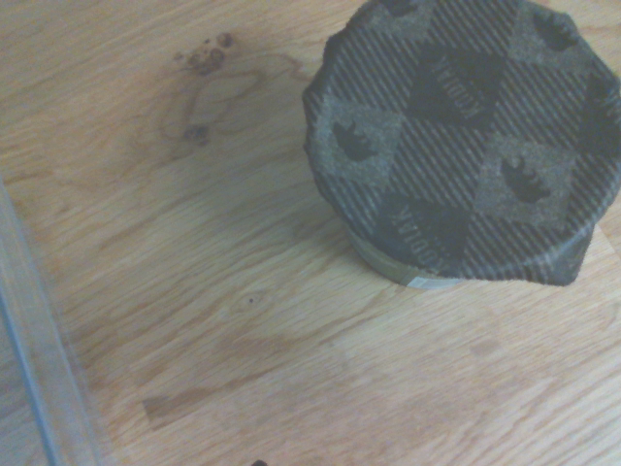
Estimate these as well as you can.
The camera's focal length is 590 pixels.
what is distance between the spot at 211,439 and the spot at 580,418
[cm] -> 14.8cm
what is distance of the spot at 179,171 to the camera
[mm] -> 267mm
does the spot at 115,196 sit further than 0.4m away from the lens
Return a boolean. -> False
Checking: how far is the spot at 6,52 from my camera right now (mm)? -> 286mm
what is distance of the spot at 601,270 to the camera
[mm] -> 253mm
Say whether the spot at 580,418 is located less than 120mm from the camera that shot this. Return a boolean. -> False
